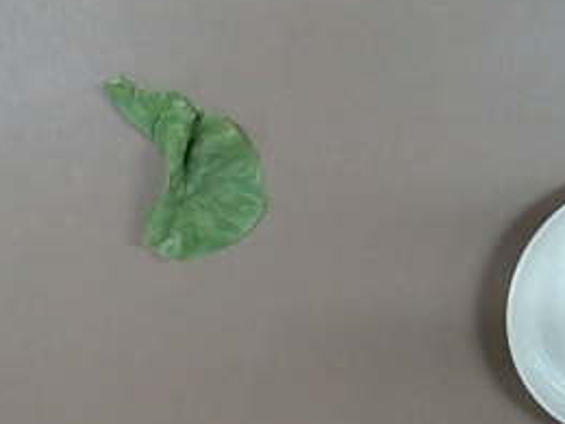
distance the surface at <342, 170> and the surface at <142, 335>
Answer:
~0.193 m
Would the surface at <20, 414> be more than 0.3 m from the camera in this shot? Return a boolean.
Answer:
true
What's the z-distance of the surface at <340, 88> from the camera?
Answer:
~0.614 m
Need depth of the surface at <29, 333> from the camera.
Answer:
~0.622 m
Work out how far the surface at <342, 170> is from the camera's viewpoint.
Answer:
~0.621 m
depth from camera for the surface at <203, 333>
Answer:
~0.630 m
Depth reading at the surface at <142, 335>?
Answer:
~0.627 m
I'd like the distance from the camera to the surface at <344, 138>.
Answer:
~0.619 m
